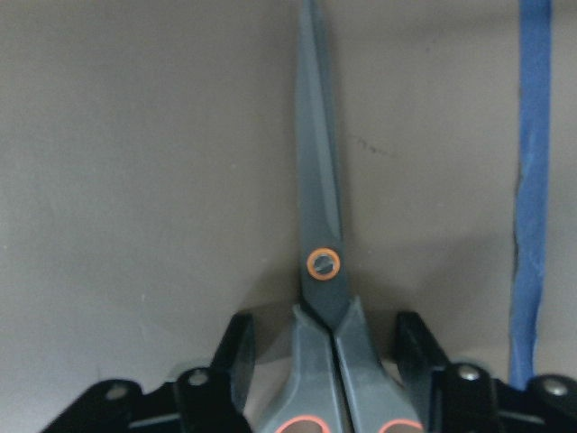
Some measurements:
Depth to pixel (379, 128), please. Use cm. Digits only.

13.9

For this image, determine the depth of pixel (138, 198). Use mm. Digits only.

141

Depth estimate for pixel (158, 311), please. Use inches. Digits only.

5.9

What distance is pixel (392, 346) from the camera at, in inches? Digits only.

6.0

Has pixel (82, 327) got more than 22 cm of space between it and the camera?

No.

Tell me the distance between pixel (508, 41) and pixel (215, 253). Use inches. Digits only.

4.7

